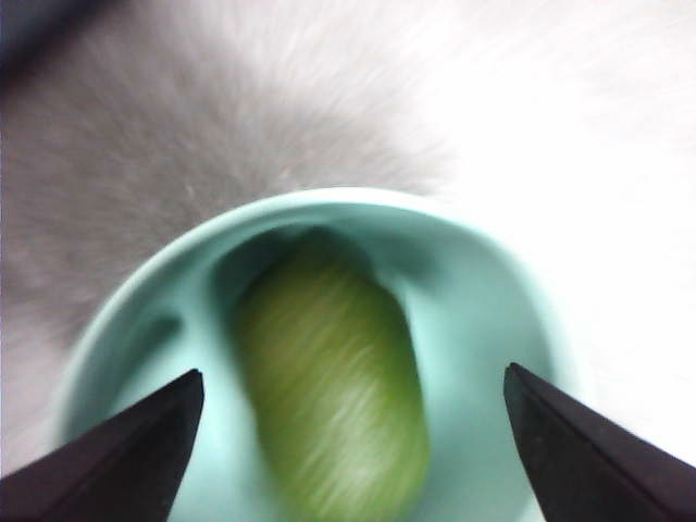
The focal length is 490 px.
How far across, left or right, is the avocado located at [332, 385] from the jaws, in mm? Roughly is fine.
7 mm left.

